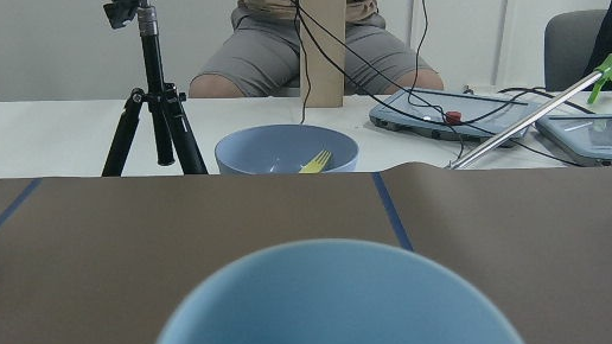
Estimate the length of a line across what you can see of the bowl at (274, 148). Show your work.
Real size ≈ 19.6 cm
Opposite edges: (215, 149), (357, 149)
Size in the image = 357 - 215 = 142 px
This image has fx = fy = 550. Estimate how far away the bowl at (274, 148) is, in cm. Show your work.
Depth = focal length * real size / size in the image = 550 * 19.6 / 142 = 75.9 cm
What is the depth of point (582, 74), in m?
1.653
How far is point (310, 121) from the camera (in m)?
1.142
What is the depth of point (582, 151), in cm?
91.6
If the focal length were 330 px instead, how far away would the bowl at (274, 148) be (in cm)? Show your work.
Depth = focal length * real size / size in the image = 330 * 19.6 / 142 = 45.5 cm
